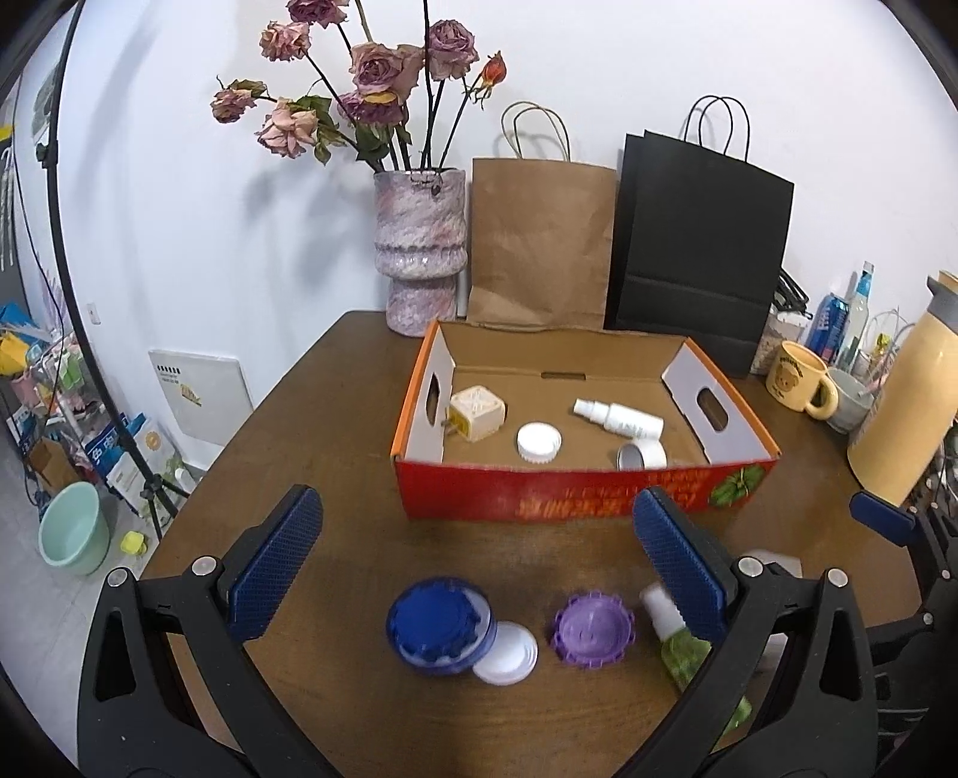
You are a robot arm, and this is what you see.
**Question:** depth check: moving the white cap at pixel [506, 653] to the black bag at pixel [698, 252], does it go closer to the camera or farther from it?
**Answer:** farther

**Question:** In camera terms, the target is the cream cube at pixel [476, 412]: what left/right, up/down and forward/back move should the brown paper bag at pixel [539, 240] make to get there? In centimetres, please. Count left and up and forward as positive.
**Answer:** (+8.7, -22.2, -13.9)

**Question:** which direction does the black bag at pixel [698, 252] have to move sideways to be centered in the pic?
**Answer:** left

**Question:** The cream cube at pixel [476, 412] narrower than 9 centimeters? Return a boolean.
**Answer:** true

